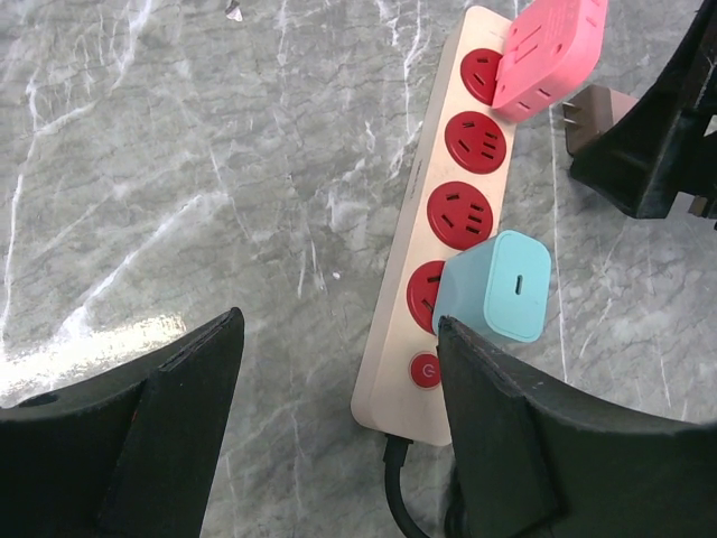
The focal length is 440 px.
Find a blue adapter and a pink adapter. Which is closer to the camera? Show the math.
Blue adapter: pixel (493, 286), depth ≈ 16.7 cm
Pink adapter: pixel (549, 50), depth ≈ 20.4 cm
Depths: 16.7 < 20.4
Closer: blue adapter
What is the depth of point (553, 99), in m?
0.211
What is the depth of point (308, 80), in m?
0.249
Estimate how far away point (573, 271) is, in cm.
27.2
